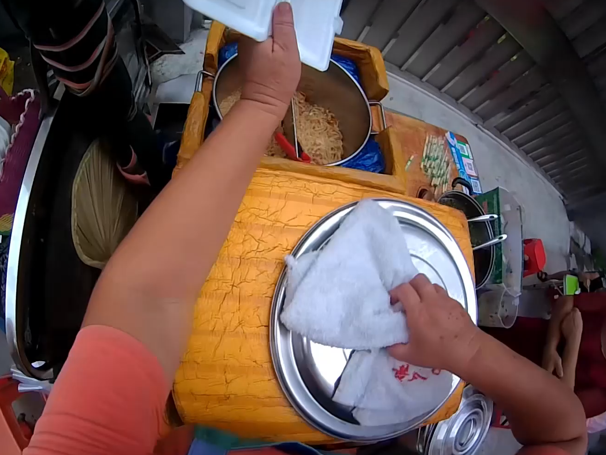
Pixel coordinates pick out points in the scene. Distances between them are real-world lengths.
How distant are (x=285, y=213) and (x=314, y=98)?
0.583m

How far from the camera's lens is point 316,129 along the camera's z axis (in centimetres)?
73.9

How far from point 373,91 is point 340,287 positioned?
513mm

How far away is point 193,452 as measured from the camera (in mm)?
173

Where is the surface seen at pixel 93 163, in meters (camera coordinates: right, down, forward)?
(-0.340, -0.114, 0.368)

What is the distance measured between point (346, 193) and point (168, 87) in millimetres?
692

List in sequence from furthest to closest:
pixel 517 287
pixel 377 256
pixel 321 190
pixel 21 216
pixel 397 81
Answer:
pixel 397 81
pixel 517 287
pixel 321 190
pixel 377 256
pixel 21 216

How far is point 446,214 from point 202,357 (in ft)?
1.506

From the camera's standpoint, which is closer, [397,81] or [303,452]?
[303,452]

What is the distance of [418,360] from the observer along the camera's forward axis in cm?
28.5

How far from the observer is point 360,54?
615 mm

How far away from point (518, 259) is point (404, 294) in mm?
857

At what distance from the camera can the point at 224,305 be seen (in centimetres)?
32.9

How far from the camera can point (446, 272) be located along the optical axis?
0.401 m

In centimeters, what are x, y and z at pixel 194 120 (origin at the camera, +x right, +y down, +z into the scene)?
(-18.3, -19.0, 44.8)

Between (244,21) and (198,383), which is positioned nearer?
(244,21)

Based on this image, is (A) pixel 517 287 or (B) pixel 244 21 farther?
(A) pixel 517 287

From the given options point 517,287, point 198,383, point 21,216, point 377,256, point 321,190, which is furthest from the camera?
point 517,287

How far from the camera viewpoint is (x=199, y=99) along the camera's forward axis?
1.500 feet

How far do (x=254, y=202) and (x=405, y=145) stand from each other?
0.789m

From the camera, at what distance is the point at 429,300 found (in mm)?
306

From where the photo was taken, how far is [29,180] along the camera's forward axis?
20.7cm

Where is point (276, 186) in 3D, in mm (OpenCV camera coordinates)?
(-35, -56, 384)
